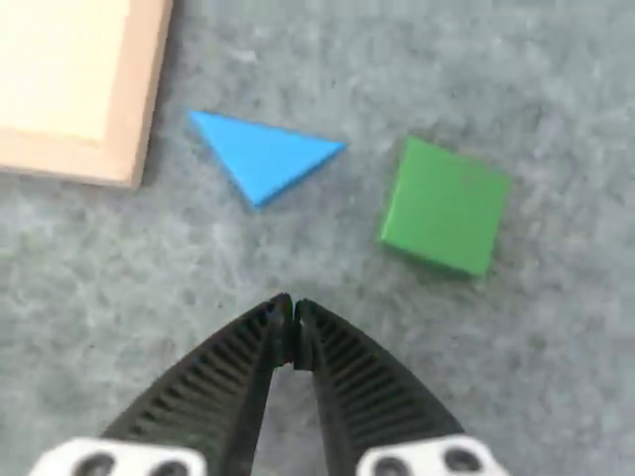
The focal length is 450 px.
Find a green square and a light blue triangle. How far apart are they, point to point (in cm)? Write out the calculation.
Green square: at (448, 197), depth ≈ 14.0 cm
Light blue triangle: at (265, 158), depth ≈ 13.4 cm
Offset across the image ≈ 5.8 cm
Depth offset = 14.0 - 13.4 = 0.6 cm
Distance = √(offset across the image² + depth offset²) = √(5.8² + 0.6²) = 5.8 cm
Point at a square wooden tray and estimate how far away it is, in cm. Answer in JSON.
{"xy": [80, 59], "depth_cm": 13.4}
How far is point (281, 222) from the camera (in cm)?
14.0
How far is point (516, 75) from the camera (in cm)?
16.2
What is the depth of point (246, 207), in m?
0.139
